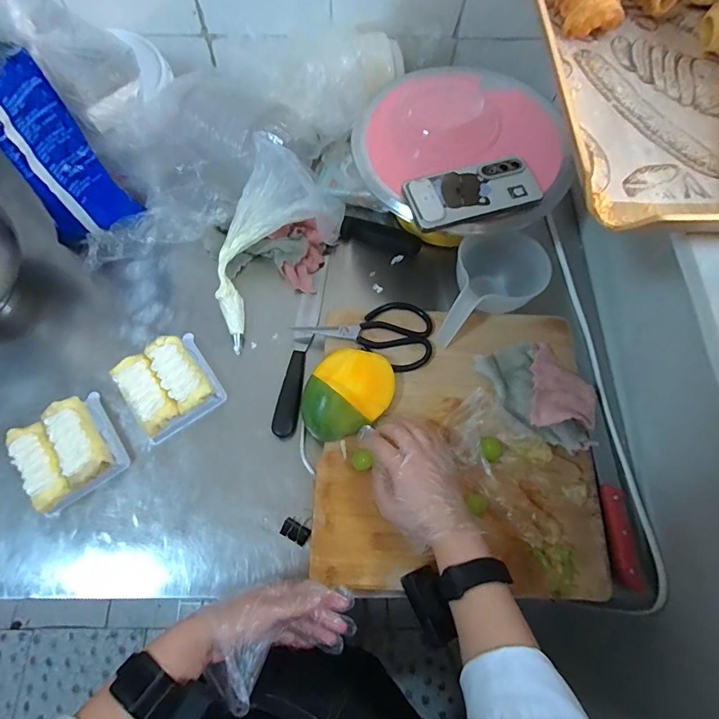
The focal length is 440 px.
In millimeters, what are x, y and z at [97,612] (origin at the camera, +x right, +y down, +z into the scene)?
(-699, 674, 1134)

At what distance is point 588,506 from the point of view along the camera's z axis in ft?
1.693

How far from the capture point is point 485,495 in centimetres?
51.0

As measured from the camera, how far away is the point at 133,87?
0.578m

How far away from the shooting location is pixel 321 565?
0.488m

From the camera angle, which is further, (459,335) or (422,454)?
(459,335)

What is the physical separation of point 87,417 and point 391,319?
409 mm

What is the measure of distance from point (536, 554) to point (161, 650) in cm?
39.6

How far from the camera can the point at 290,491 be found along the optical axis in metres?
0.543

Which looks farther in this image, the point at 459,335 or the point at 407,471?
the point at 459,335

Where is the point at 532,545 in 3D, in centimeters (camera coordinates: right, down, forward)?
(19.4, 21.0, 49.0)

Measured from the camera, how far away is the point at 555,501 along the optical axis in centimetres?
52.1

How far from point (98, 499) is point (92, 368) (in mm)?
183

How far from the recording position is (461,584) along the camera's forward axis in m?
0.400

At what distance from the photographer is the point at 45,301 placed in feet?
2.174

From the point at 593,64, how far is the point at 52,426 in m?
0.680

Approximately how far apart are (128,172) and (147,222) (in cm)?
9.3

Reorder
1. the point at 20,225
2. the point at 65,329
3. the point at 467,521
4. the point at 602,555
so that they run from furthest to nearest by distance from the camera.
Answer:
1. the point at 20,225
2. the point at 65,329
3. the point at 602,555
4. the point at 467,521

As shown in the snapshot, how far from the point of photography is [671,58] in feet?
1.359

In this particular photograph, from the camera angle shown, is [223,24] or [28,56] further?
[223,24]

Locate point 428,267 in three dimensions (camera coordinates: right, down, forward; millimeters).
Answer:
(109, -145, 701)

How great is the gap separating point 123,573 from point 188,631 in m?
0.169

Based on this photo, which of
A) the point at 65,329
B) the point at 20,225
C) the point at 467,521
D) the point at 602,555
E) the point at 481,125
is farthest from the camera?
the point at 20,225
